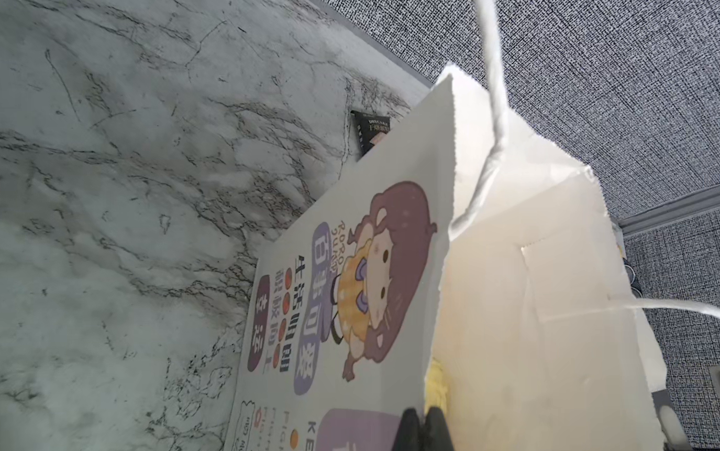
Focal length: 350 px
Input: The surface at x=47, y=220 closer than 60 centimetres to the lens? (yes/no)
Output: yes
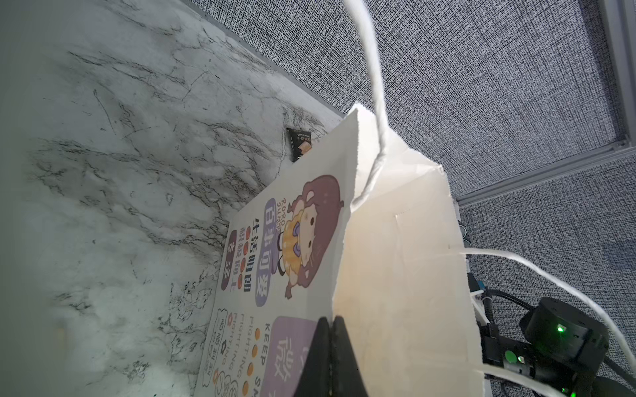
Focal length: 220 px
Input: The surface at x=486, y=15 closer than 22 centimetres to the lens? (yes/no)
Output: no
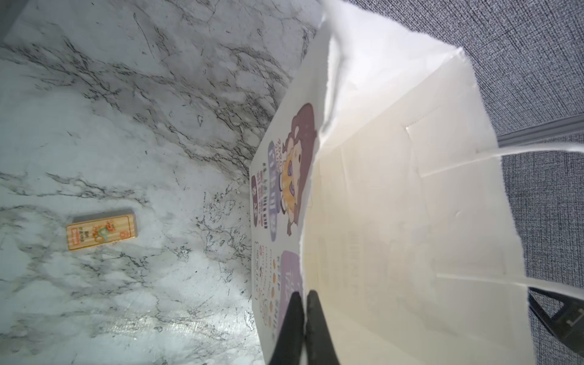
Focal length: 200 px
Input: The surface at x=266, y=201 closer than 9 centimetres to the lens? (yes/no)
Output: no
